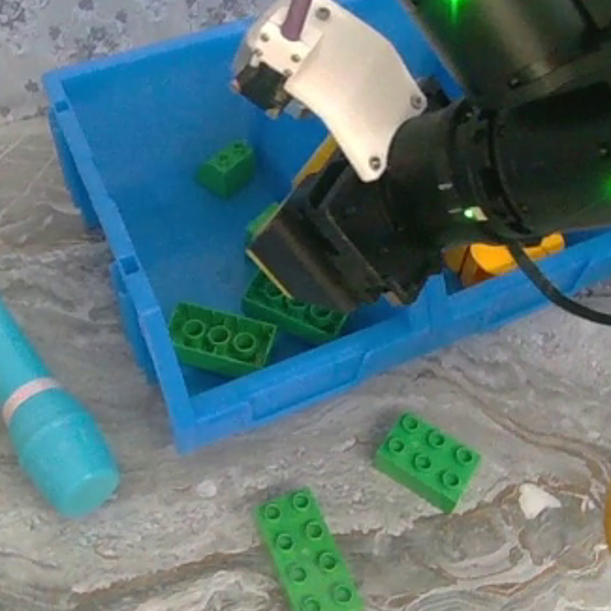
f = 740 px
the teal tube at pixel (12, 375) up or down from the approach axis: Down.
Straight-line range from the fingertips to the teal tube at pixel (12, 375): 35.1 cm.
